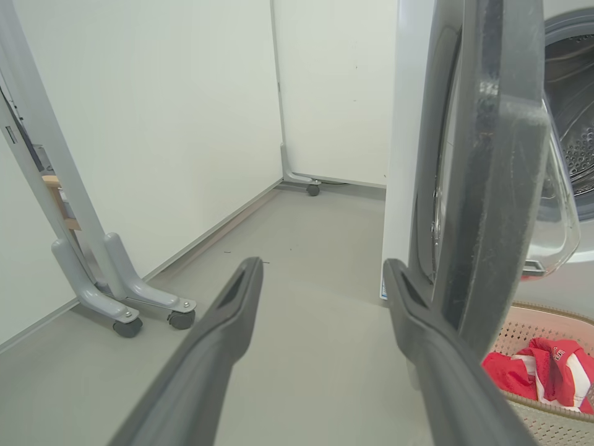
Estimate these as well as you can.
Is the surface at (86, 196) out past 30 cm from the camera?
yep
Is the surface at (532, 289) out past 43 cm from the camera?
yep
Is the surface at (205, 232) out past 260 cm from the camera?
nope
Is the surface at (232, 223) out past 70 cm from the camera?
yep
